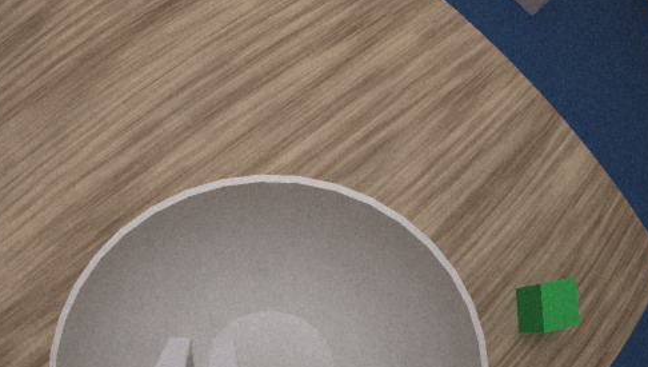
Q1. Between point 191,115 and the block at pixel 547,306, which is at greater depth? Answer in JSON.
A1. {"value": "point 191,115"}

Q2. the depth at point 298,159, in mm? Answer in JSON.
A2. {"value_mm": 251}

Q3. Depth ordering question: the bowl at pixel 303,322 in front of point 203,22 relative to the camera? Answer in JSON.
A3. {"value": true}

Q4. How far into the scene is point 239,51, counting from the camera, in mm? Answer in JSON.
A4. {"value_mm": 270}

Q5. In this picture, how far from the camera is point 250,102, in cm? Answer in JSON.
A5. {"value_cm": 25.9}

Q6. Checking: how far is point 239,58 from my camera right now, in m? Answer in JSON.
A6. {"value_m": 0.268}

